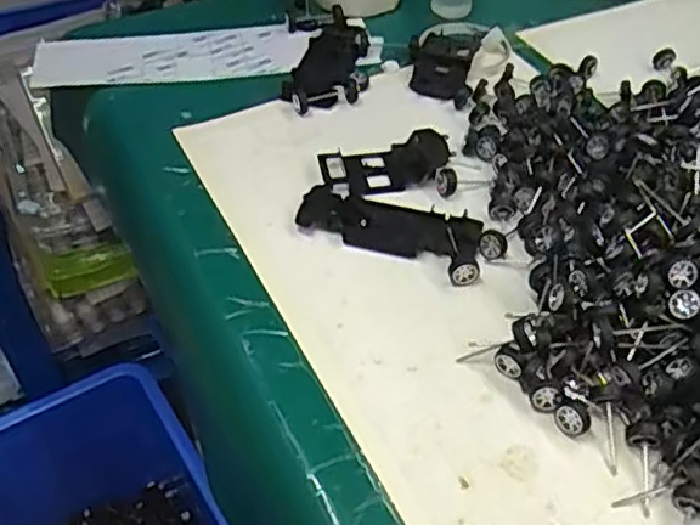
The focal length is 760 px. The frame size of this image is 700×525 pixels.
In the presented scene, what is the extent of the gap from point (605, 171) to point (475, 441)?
0.222 m

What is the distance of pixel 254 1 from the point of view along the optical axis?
734mm

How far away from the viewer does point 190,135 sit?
0.601 meters

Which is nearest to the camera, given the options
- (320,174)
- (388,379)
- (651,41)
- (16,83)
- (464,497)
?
(464,497)

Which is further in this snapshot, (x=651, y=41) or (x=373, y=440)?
(x=651, y=41)

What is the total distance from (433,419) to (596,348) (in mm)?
101

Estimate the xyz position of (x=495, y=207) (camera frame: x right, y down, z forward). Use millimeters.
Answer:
(102, -39, 528)

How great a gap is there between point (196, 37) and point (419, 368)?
0.404 meters

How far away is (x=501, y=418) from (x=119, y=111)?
1.307ft

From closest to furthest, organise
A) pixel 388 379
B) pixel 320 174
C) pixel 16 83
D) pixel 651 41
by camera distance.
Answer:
1. pixel 388 379
2. pixel 320 174
3. pixel 651 41
4. pixel 16 83

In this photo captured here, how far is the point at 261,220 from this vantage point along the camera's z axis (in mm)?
517

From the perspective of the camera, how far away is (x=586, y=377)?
0.425 metres

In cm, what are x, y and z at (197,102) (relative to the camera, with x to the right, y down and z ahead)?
(-12.5, -13.1, 62.5)

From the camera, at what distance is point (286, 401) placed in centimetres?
42.7

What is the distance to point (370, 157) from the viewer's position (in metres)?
0.576

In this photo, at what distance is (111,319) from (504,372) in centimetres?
69.3

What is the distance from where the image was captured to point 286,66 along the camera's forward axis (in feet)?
2.173

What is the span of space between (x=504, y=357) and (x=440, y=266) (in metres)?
0.086

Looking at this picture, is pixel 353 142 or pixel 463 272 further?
pixel 353 142

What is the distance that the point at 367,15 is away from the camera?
716 mm

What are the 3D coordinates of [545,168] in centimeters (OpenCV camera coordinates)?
(14.1, -6.8, 54.2)

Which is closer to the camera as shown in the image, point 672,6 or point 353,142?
point 353,142

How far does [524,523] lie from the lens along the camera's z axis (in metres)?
0.378
